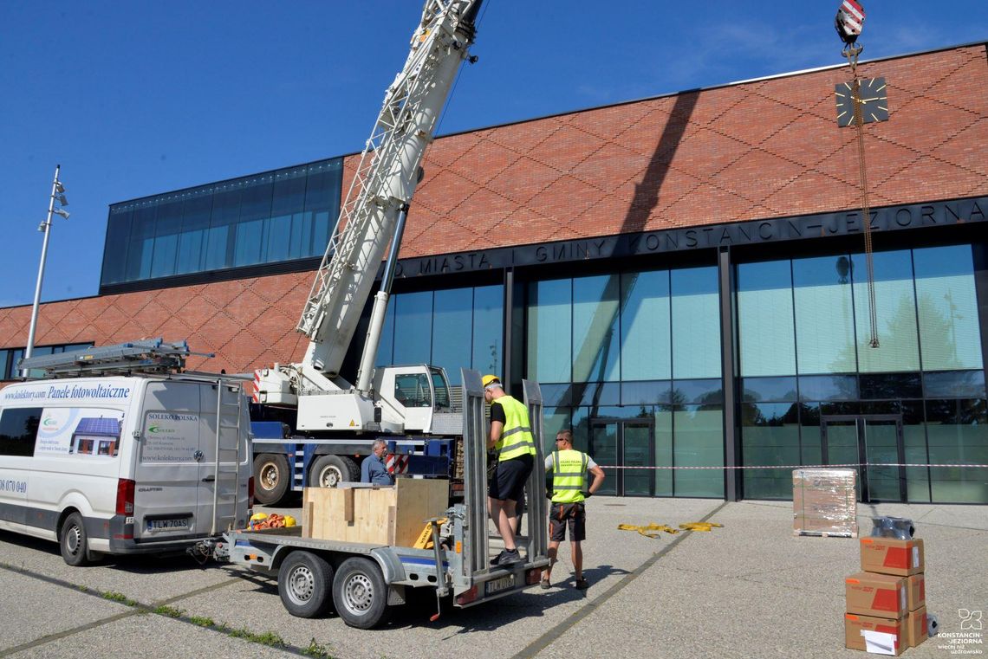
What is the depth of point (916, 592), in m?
6.070
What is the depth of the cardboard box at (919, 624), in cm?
602.3
